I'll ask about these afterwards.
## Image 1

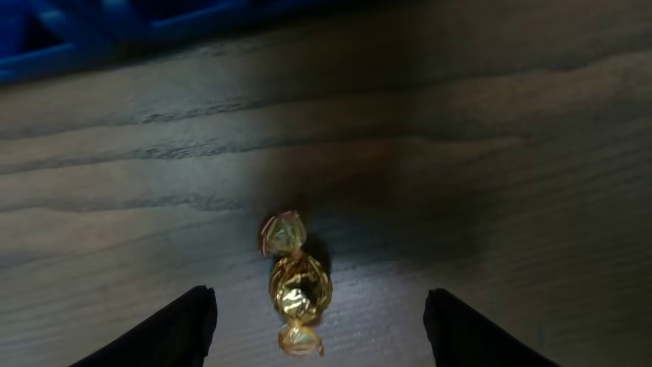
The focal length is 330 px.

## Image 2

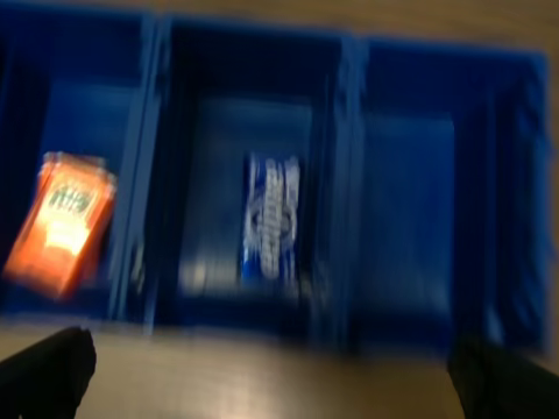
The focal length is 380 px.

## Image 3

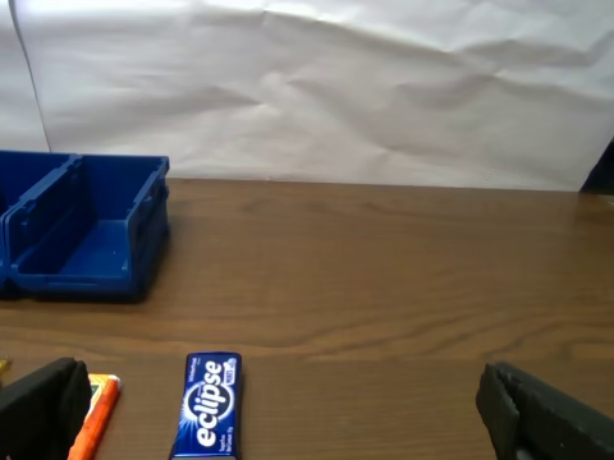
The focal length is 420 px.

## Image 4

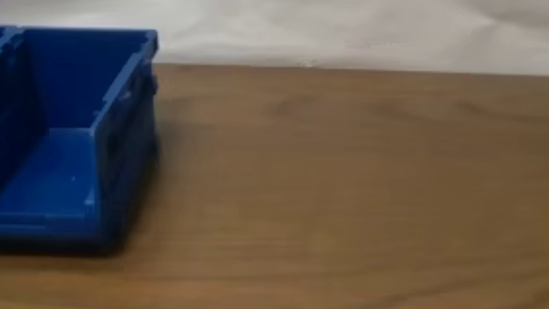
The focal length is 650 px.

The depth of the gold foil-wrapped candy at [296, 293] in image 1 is 11.4 centimeters.
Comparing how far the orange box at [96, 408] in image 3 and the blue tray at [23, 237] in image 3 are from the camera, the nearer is the orange box.
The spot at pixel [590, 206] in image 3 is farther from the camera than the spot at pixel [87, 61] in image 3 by 14.8 centimeters.
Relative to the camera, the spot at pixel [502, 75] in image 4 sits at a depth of 62.5 centimeters.
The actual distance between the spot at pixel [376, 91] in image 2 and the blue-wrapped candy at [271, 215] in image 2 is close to 9.9 centimeters.
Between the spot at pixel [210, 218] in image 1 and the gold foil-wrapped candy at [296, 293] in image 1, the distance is 4.1 centimeters.
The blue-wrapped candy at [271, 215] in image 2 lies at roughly 22.5 centimeters from the camera.
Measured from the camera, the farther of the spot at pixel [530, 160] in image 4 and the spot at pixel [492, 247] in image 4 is the spot at pixel [530, 160] in image 4.
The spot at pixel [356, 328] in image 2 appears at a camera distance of 22.4 centimeters.
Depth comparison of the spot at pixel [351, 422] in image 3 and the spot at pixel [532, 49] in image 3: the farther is the spot at pixel [532, 49] in image 3.
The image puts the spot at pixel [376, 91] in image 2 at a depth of 23.3 centimeters.
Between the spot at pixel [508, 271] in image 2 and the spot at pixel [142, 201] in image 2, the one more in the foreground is the spot at pixel [142, 201] in image 2.
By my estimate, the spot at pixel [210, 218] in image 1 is 12.1 centimeters from the camera.
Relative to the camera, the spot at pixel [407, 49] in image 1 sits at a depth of 10.8 centimeters.
